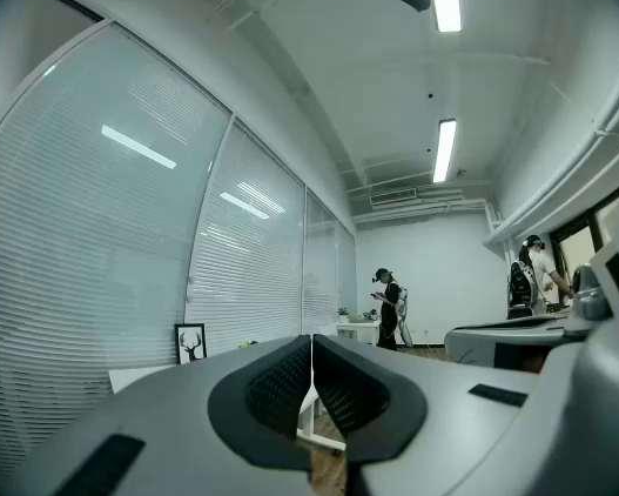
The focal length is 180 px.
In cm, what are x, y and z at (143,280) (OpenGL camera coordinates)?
(-73.5, -14.6, -61.2)

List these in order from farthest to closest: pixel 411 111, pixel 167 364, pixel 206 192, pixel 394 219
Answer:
pixel 394 219, pixel 411 111, pixel 206 192, pixel 167 364

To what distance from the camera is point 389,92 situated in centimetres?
164.7

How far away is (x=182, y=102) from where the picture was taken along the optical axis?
776 mm

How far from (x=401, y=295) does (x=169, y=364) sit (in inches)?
98.02

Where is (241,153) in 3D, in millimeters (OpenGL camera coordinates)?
(-519, 723, -1210)

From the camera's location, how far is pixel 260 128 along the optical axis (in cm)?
140.5

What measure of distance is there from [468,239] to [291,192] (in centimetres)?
367.3

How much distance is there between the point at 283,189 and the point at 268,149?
1.310 ft

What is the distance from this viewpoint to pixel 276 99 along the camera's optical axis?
167.0 centimetres

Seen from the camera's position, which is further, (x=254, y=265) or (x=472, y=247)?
(x=472, y=247)

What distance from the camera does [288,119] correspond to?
186.0 centimetres

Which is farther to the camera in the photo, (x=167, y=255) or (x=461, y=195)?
(x=461, y=195)

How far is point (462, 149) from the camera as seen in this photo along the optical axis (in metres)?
2.104

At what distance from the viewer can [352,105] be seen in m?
1.899

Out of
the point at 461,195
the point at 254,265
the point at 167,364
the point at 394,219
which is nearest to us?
the point at 167,364

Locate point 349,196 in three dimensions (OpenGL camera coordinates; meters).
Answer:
(0.878, 1.123, -3.762)

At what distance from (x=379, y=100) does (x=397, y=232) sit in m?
2.610

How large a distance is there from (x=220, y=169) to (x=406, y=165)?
3216mm

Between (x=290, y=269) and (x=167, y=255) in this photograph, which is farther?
(x=290, y=269)

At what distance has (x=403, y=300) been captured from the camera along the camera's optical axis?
2176 mm

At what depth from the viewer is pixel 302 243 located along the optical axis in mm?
1828

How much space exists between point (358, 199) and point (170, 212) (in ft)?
12.146
